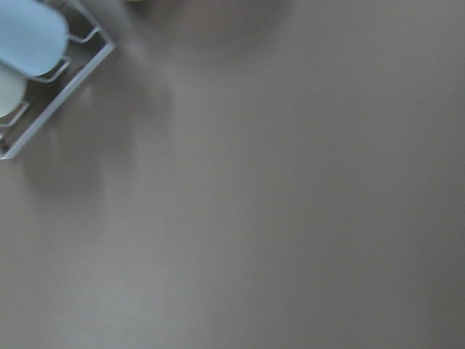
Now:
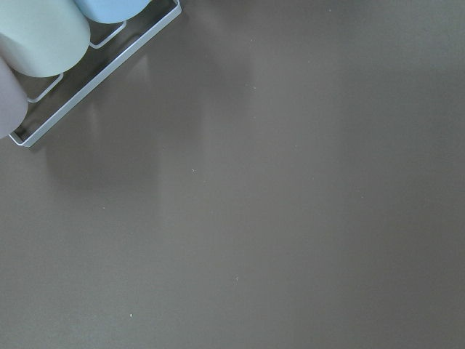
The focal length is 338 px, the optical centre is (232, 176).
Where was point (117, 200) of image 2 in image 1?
[71, 202]
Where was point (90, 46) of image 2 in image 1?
[48, 78]
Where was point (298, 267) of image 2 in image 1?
[206, 264]
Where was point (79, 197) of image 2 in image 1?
[46, 199]
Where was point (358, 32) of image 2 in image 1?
[264, 60]
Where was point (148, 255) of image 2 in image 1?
[94, 246]
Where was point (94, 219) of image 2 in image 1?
[57, 216]
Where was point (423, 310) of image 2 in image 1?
[310, 310]
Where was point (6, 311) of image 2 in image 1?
[3, 278]
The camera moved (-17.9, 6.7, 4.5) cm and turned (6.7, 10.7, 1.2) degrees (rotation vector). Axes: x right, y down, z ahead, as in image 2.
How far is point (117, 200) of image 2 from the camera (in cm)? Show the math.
In image 1: (71, 202)
Lens distortion: small
With the camera's turn undone = (71, 202) rotated by (-6.7, -10.7, -1.2) degrees = (-18, 253)
Disparity in x = -18 − 117 = -135 px
Pixels from centre = -18 − 232 = -250 px
Depth = (focal length × move right − pixels from centre × move ahead) ÷ disparity = (338 × (-17.9) − (-250) × 4.5) ÷ (-135) = (-6050.2 − (-1125)) ÷ (-135) = -4925.2 ÷ (-135) = 36.5 cm
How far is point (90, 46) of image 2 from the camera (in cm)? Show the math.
In image 1: (48, 78)
Lens distortion: small
With the camera's turn undone = (48, 78) rotated by (-6.7, -10.7, -1.2) degrees = (-39, 115)
Disparity in x = -39 − 90 = -129 px
Pixels from centre = -39 − 232 = -271 px
Depth = (focal length × move right − pixels from centre × move ahead) ÷ disparity = (338 × (-17.9) − (-271) × 4.5) ÷ (-129) = (-6050.2 − (-1219.5)) ÷ (-129) = -4830.7 ÷ (-129) = 37.4 cm
